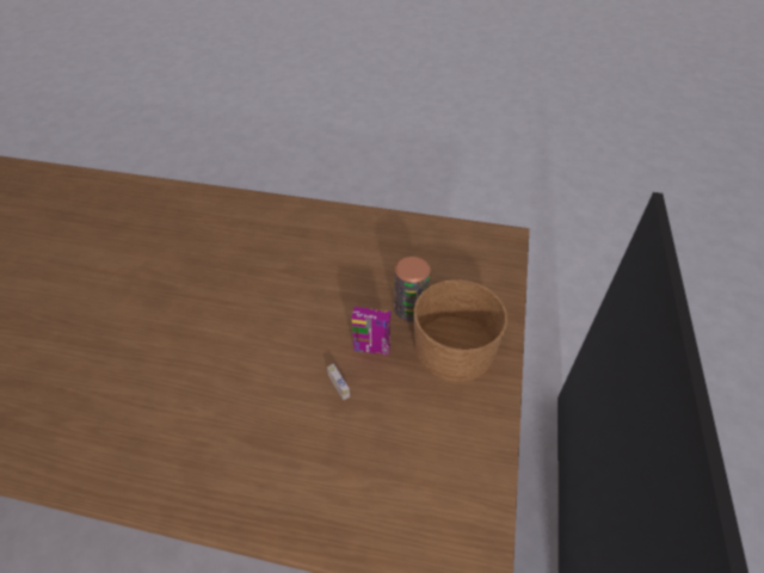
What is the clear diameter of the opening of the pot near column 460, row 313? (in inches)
about 6in
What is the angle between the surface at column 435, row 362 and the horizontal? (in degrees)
about 86°
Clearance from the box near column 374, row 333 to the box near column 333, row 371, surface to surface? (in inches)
about 2in
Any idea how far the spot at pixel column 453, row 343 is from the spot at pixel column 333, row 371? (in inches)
about 9in
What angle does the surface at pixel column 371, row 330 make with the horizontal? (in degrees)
about 90°
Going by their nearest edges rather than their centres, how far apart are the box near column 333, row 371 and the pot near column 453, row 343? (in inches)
about 6in
